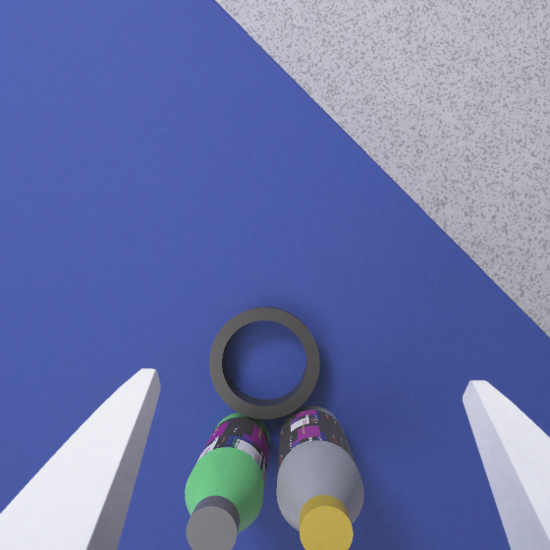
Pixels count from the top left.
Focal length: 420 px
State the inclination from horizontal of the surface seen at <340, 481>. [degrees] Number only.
62
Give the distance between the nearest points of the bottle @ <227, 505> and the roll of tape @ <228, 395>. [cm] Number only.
0.4
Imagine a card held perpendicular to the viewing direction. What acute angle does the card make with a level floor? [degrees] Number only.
3
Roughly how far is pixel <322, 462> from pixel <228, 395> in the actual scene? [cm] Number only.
12.3
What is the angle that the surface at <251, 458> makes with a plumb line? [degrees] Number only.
0
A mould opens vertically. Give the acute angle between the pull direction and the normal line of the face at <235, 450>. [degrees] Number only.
90
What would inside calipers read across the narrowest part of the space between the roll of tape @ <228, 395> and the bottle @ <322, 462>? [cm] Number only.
0.5
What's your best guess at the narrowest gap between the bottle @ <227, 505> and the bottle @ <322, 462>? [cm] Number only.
0.9
